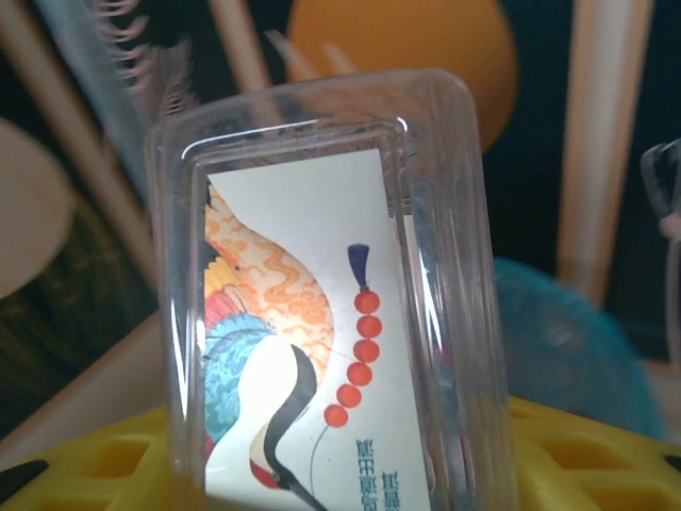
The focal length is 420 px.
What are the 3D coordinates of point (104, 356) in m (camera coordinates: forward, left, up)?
(0.661, 0.373, -0.152)

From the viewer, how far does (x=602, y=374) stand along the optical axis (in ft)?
0.81

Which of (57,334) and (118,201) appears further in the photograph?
(118,201)

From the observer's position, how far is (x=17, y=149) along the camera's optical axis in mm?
532

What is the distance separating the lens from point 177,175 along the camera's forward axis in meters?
0.07

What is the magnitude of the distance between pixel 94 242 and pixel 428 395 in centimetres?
68.5

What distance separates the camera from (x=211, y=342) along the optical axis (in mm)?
65

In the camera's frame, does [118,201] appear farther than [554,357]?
Yes

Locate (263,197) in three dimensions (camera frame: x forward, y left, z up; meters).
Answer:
(0.064, 0.012, 0.010)

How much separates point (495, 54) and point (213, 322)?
1.167 ft

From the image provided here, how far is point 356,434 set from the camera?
6.0 centimetres

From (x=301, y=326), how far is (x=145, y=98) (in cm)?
65.1

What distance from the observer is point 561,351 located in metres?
0.29

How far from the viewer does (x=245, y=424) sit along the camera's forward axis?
6.3cm

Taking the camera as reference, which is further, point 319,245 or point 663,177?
point 663,177

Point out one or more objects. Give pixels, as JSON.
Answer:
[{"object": "clear bottle", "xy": [330, 298]}]

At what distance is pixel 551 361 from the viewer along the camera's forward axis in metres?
0.30

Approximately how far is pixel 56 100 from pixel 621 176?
0.67 meters
